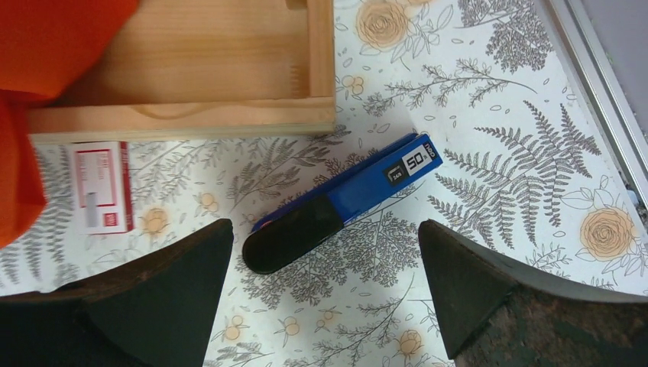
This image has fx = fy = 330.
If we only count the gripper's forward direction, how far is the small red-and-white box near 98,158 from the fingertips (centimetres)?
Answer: 9.7cm
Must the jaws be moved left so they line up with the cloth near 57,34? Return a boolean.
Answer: true
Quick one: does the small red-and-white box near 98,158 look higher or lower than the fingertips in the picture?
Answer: higher
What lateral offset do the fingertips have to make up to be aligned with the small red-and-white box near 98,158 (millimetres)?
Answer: 176mm to the left
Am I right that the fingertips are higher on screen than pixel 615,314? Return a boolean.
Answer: true
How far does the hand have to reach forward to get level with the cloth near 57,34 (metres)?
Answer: 0.110m
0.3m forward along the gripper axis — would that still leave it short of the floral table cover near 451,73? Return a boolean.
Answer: false
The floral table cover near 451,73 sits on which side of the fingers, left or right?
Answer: right
